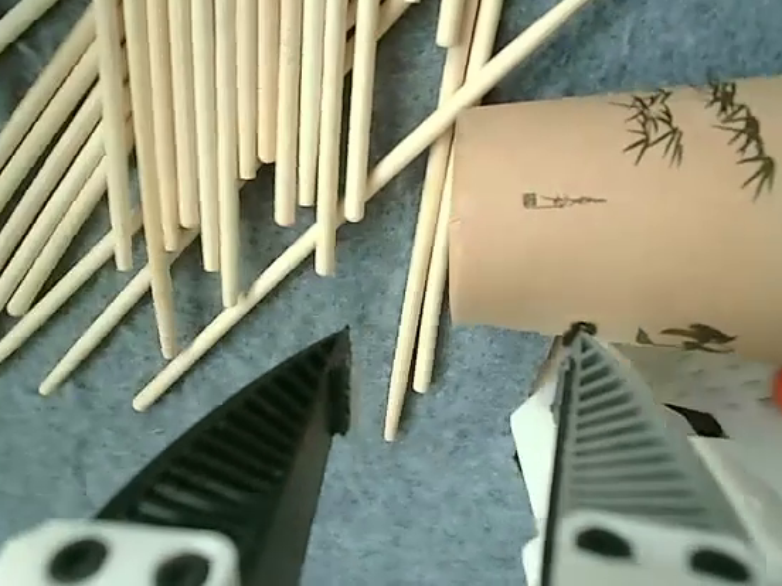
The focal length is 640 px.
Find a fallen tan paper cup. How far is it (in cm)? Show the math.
Pixel: (622, 220)
Opposite edges: (634, 92), (634, 343)
Size in the image = 343 - 92 = 251 px
True size ≈ 5.8 cm
Depth = focal length * true size / size in the image = 640 * 5.8 / 251 = 14.8 cm
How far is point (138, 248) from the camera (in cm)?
20.1
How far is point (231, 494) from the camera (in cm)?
8.8
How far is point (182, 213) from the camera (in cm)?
18.6
